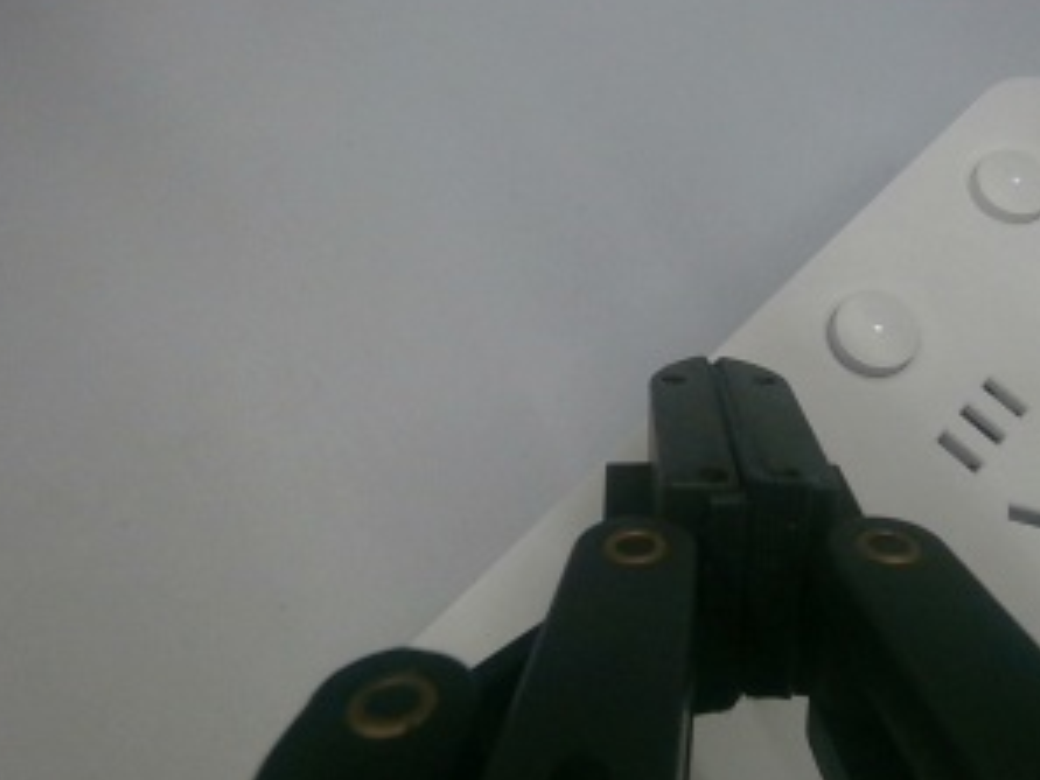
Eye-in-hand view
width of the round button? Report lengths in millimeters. About 15 millimeters.
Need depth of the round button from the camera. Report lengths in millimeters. About 124 millimeters.
